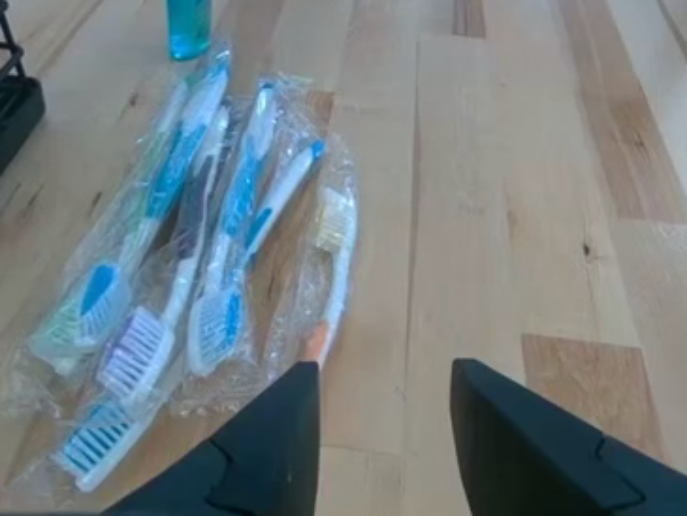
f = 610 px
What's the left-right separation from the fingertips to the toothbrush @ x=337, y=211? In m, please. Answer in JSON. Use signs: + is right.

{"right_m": -0.010}

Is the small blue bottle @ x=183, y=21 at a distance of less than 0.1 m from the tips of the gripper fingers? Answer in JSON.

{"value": false}

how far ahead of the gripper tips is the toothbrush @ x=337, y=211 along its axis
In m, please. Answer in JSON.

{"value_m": 0.149}

